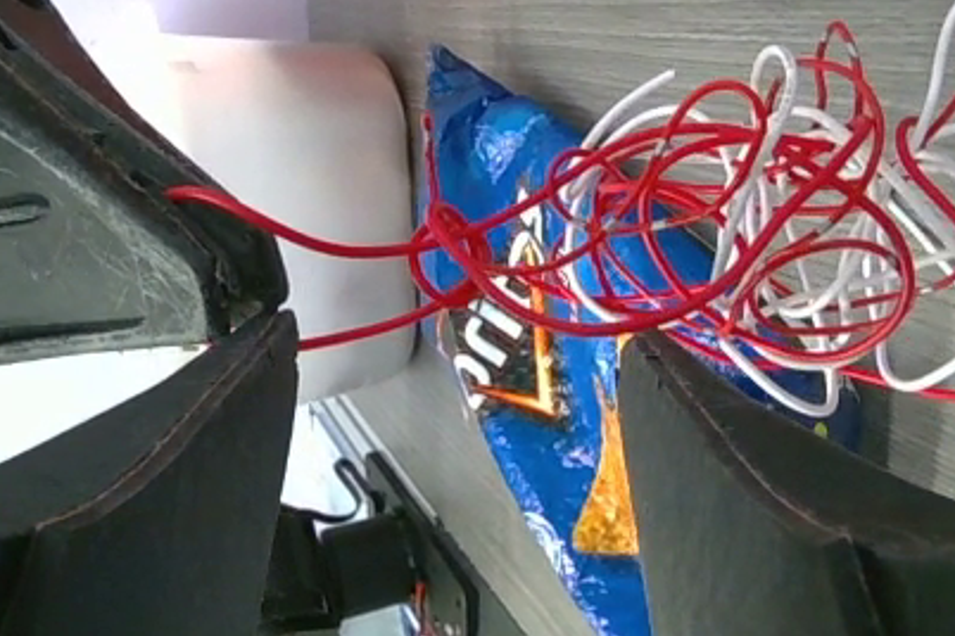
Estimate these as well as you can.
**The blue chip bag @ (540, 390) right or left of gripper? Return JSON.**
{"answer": "right"}

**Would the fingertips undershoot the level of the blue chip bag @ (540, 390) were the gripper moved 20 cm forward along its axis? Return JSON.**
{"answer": false}

